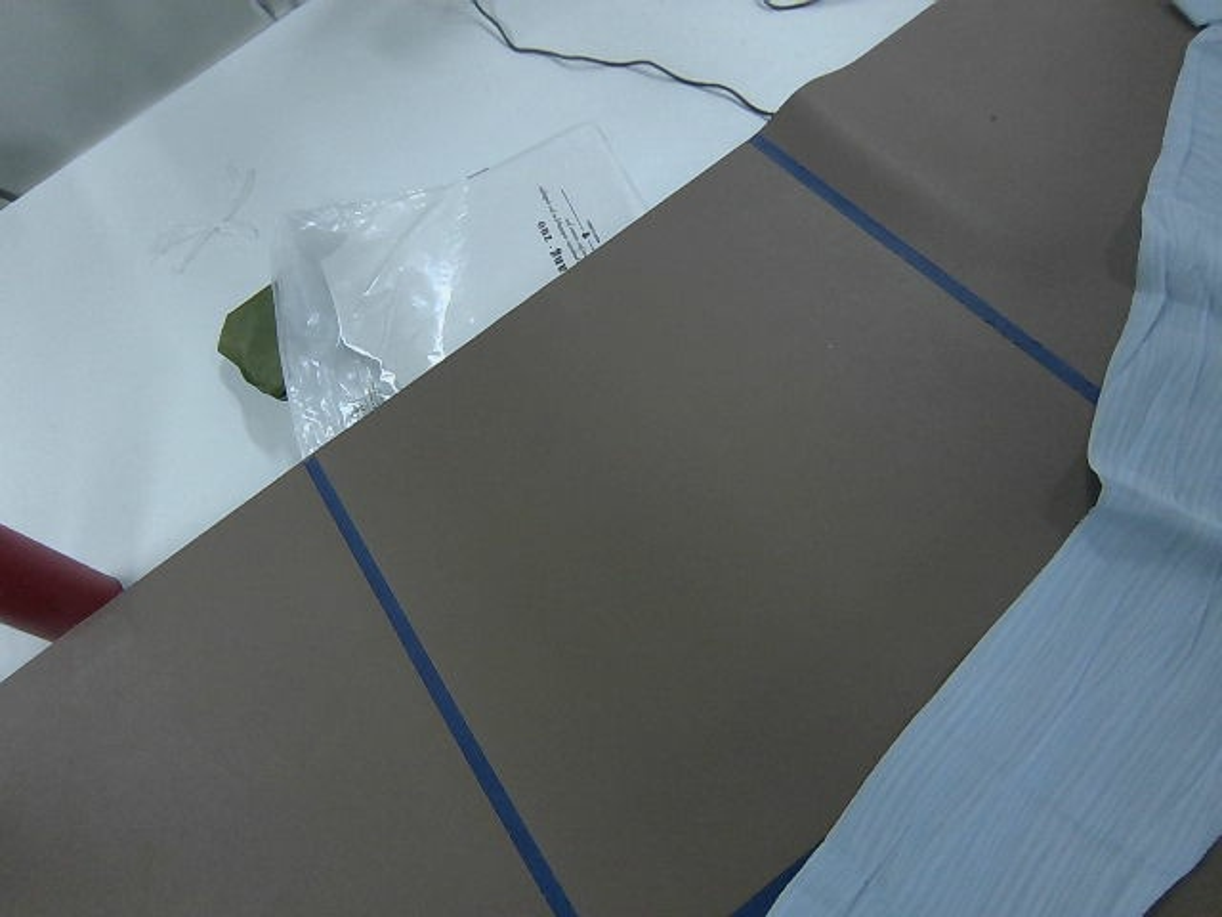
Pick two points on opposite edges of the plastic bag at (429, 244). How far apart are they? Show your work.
True size ≈ 36.1 cm
Opposite edges: (282, 347), (595, 129)
Apparent size = sqrt((595 - 282)^2 + (347 - 129)^2) = 381 px
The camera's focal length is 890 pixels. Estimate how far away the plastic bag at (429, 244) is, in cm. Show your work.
Depth = focal length * true size / apparent size = 890 * 36.1 / 381 = 84.3 cm
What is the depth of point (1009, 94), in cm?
61.9
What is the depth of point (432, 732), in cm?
51.1
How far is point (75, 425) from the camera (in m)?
0.85
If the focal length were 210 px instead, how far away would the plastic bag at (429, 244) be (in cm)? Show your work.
Depth = focal length * true size / apparent size = 210 * 36.1 / 381 = 19.9 cm
